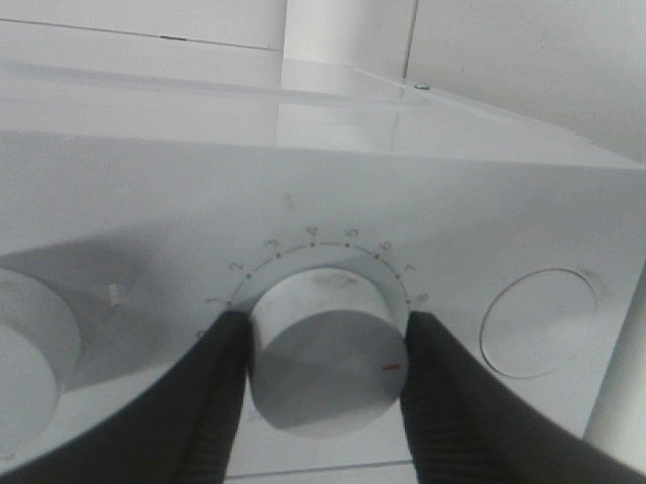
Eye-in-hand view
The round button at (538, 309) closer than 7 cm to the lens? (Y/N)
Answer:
N
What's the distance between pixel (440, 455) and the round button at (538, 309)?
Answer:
0.057 m
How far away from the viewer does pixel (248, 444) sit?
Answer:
0.132 m
